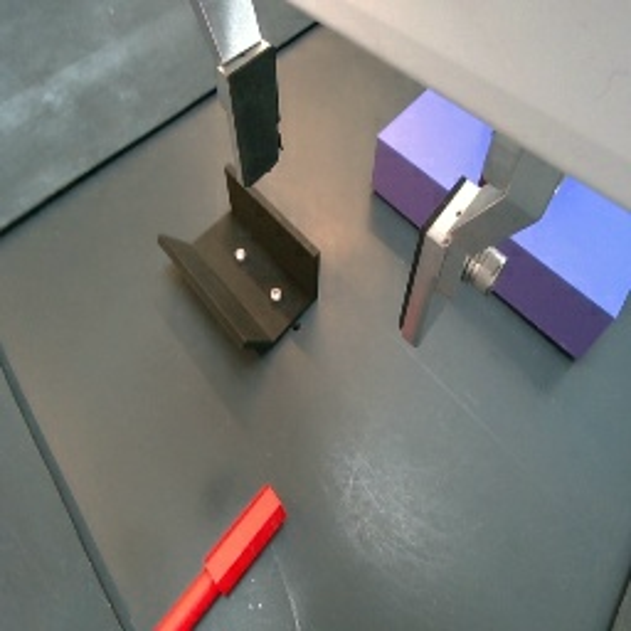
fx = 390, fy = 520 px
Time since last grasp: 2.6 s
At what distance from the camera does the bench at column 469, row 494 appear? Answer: 0.283 metres
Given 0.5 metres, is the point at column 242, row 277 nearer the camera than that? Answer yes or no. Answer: yes
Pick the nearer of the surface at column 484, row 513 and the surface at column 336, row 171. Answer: the surface at column 484, row 513
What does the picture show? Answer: A robot gripper is above a dark grey surface holding a black V-shaped bracket, a purple block and a red stick-like object.
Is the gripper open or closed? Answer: Open
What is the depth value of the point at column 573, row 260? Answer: 0.307 metres
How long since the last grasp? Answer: It has been 2.6 s since the last grasp.
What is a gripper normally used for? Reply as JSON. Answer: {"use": "grasping and holding objects"}
